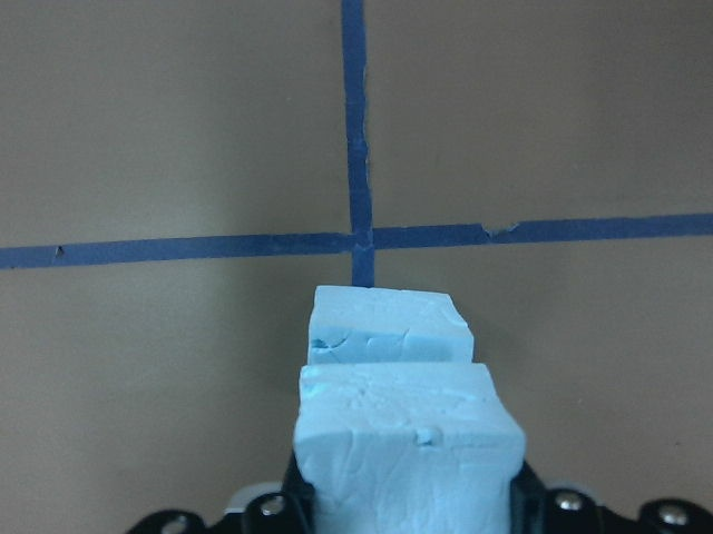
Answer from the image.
Of the two, the point at 665,60 and the point at 694,470, which is closest to the camera?
Answer:
the point at 665,60
Between the point at 246,357 and the point at 585,112, what's the distance, in millimeters?
Answer:
about 188mm
What's the distance to the point at 159,176 from the camera position, in millimeters?
Answer:
about 229mm
how far away is the point at 665,60 from the point at 694,470
(in millimeters)
Answer:
about 196mm
The point at 252,463 — depth, in millimeters?
Answer:
about 258mm
Does the point at 360,441 or the point at 585,112 sit farther from the camera?
Answer:
the point at 585,112
Work out how far the point at 246,357 is from the camera's viewpoint. (in millimeters)
Answer:
about 246mm
